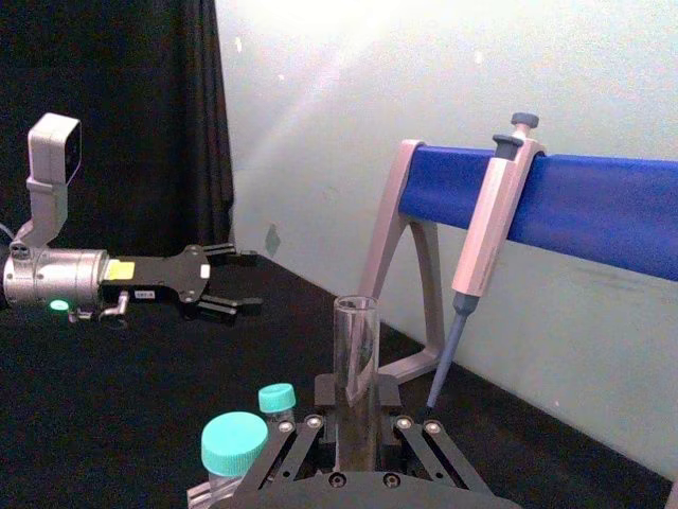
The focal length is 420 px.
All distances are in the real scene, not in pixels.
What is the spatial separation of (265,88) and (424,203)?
558 mm

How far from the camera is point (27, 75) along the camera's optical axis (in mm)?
766

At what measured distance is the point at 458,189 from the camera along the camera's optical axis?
0.354 metres

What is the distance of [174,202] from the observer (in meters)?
0.970

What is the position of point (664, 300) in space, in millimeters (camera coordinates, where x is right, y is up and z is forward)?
(273, -38, 344)

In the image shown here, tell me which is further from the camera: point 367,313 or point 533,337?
point 533,337

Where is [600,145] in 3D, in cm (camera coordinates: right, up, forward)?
(23.2, 9.6, 36.4)

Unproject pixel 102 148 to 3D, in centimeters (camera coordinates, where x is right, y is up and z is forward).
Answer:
(-48.7, 22.0, 86.1)

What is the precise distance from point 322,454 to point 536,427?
0.361m

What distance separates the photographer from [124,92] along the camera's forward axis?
0.861 metres

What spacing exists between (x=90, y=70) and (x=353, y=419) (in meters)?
0.938

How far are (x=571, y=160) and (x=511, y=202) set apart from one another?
1.88 inches

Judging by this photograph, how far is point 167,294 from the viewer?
400 millimetres

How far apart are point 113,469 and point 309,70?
61.0 centimetres

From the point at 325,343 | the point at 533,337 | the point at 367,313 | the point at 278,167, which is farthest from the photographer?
the point at 278,167

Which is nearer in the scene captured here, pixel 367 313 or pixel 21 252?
pixel 367 313

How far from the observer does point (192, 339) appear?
1.832ft

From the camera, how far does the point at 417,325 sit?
58.0 cm

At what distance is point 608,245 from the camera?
26.0 centimetres

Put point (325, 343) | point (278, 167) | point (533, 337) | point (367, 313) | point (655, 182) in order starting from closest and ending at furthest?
point (367, 313)
point (655, 182)
point (533, 337)
point (325, 343)
point (278, 167)

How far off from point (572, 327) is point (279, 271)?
1.801 ft

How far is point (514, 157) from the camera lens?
290 millimetres
